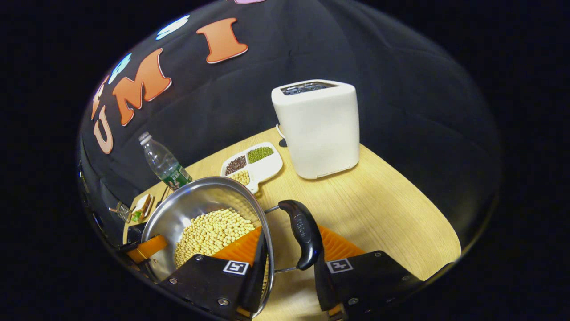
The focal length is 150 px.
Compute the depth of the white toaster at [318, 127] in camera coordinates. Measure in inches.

6.7 inches

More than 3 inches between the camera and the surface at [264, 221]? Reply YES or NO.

YES

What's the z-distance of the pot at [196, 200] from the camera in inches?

8.1 inches

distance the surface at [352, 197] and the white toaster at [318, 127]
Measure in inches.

4.8 inches

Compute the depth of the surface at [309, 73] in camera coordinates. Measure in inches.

18.3 inches

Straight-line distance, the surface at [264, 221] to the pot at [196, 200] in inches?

6.6 inches

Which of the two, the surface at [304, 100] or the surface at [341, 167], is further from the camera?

the surface at [341, 167]

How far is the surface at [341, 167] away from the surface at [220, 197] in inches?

7.8 inches

